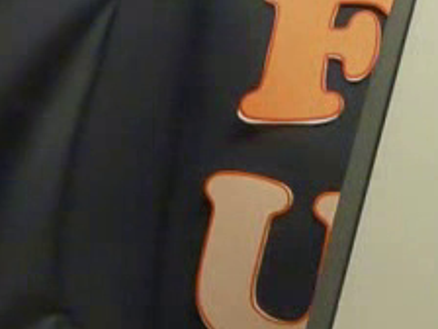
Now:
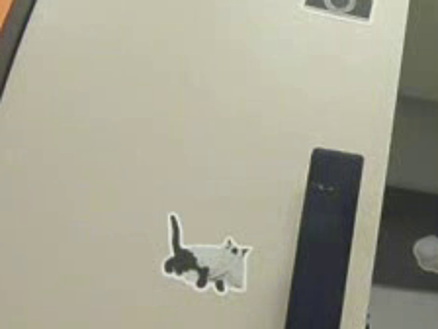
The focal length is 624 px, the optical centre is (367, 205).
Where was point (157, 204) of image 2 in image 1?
out of view
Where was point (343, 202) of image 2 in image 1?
out of view
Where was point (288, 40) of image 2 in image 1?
out of view
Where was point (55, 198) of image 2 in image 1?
[434, 242]
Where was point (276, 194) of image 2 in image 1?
out of view
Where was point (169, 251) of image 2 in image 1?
out of view
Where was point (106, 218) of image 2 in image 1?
out of view
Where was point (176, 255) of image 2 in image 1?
out of view
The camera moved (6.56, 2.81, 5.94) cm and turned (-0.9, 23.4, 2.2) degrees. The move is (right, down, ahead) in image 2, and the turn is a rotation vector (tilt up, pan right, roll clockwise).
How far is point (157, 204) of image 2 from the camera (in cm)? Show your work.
In image 1: out of view, so can't triangulate
Depth ~ 36.2 cm
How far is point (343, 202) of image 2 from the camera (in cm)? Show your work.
In image 1: out of view, so can't triangulate
Depth ~ 34.6 cm
